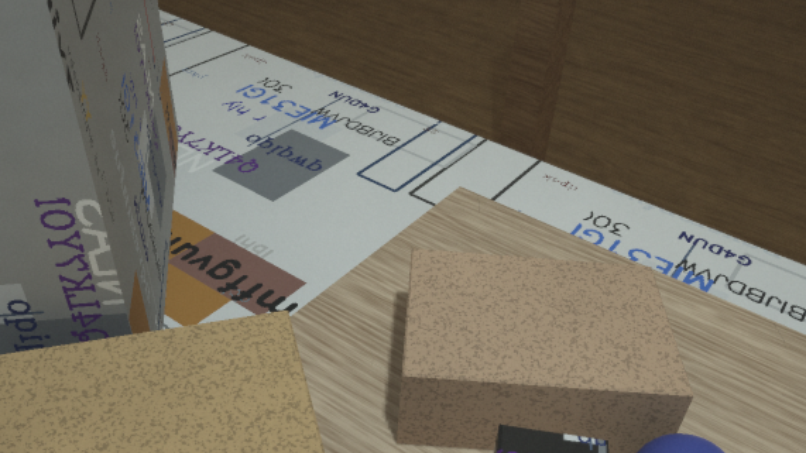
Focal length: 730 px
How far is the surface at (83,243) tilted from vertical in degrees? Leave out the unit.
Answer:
0
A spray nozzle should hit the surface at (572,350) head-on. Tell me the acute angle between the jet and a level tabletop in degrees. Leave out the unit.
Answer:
90
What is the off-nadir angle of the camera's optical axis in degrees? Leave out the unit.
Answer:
54
